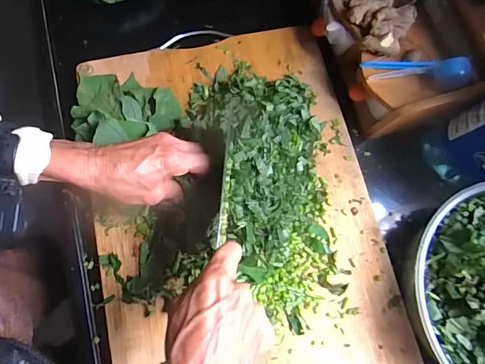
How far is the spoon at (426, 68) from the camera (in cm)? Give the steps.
Edge pixels: (362, 70), (473, 66)
True size across the line of sight ~ 12.6 cm
Size in pixels = sqrt((473 - 362)**2 + (70 - 66)**2) = 111 px
Focal length ~ 380 px
Depth = focal length * true size / size in pixels = 380 * 12.6 / 111 = 43.1 cm
